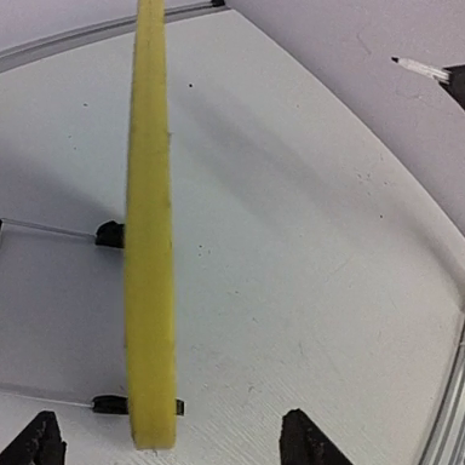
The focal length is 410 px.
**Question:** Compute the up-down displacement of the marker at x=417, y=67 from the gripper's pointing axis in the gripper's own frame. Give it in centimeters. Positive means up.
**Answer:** 7.9

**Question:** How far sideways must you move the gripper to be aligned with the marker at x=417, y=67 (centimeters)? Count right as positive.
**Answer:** 18.6

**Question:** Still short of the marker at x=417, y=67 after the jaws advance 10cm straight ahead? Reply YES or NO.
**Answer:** YES

